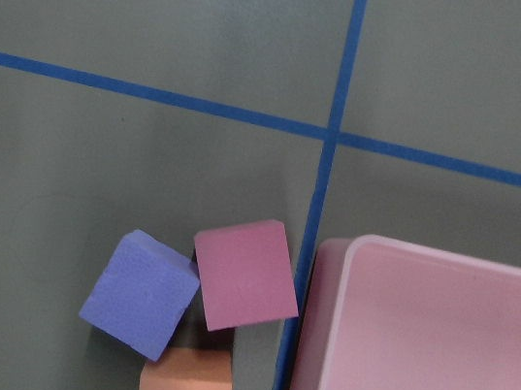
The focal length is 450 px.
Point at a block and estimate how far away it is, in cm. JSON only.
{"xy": [146, 286], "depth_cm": 29.4}
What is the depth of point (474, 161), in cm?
35.3
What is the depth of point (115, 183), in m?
0.357
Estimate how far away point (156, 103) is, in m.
0.360
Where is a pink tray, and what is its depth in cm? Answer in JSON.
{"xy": [409, 323], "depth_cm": 34.5}
